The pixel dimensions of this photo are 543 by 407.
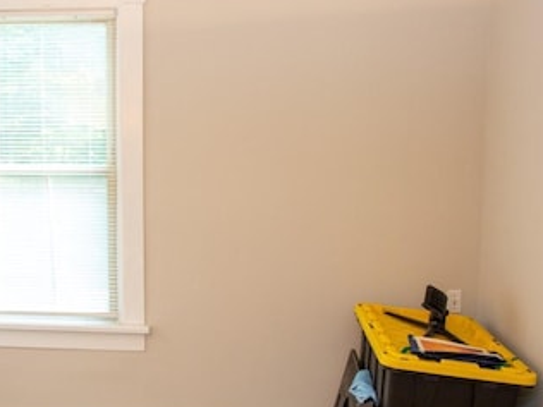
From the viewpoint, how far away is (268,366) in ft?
9.16

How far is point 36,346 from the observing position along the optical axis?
281 centimetres

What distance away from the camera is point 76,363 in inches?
111

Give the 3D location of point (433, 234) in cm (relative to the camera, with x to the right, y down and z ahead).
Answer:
(77, 15, 276)

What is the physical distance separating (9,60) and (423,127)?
6.68 ft

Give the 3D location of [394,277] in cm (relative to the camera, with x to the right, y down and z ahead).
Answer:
(59, 36, 277)

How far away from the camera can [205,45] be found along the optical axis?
274 cm

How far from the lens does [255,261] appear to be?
277 cm

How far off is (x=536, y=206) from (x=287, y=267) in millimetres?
1126

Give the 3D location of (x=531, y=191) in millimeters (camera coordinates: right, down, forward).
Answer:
(987, -40, 2231)

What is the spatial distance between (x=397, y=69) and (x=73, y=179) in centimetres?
166

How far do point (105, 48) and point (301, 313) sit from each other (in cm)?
160

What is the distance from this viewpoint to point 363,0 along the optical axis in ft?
8.97

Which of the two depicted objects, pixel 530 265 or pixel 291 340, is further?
pixel 291 340

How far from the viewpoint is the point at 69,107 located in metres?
2.80

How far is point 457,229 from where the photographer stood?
2763 mm

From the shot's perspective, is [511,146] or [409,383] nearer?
[409,383]

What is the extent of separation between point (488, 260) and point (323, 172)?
86 centimetres

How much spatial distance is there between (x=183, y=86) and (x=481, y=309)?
1.76m

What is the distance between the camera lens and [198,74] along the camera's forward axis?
9.00 ft

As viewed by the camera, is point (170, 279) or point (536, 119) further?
point (170, 279)
